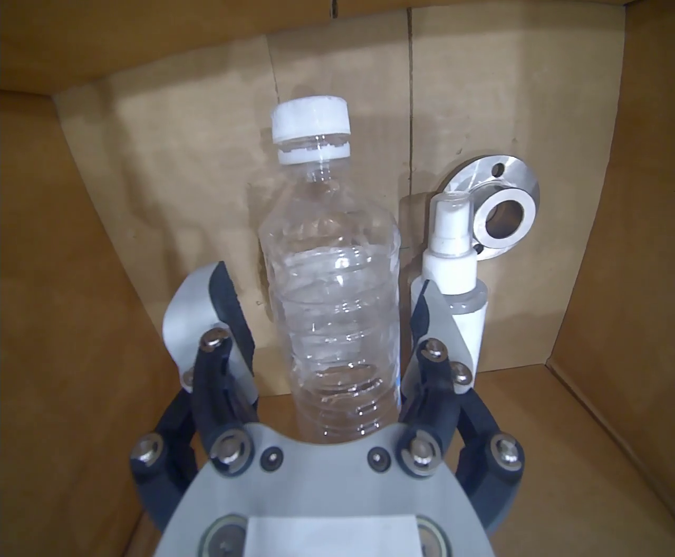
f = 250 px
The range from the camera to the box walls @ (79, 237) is 13.0 cm.
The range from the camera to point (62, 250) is 11.9 cm.
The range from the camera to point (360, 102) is 12.2 cm.
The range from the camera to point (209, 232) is 14.9 cm.
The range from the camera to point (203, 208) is 14.3 cm.
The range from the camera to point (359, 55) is 11.3 cm.
